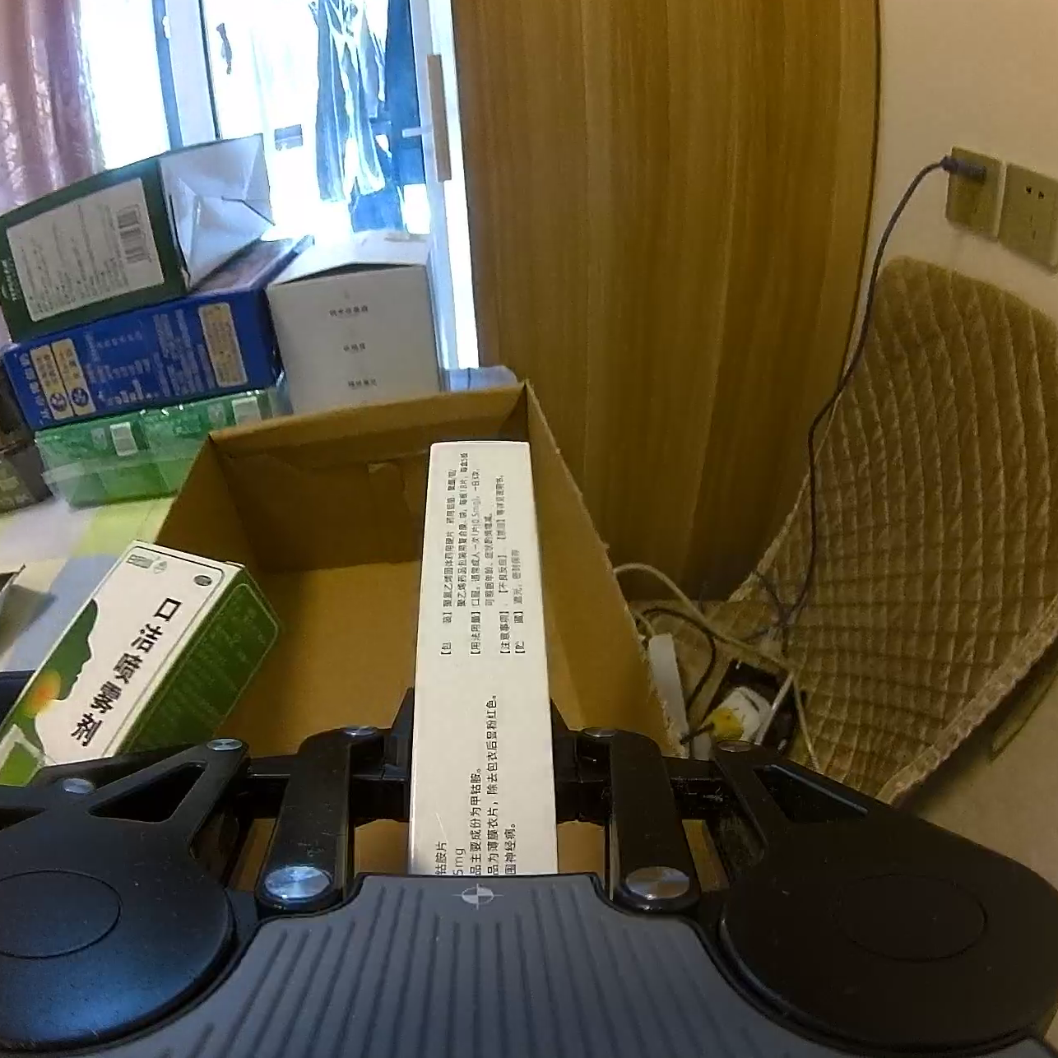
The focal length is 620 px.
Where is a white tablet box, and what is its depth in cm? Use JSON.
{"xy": [483, 647], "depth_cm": 10.4}
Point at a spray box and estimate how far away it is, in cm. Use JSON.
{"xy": [150, 656], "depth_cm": 14.6}
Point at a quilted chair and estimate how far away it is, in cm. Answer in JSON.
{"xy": [972, 499], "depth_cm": 42.7}
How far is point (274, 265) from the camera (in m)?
0.476
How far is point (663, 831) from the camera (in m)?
0.067
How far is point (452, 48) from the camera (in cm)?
45.8
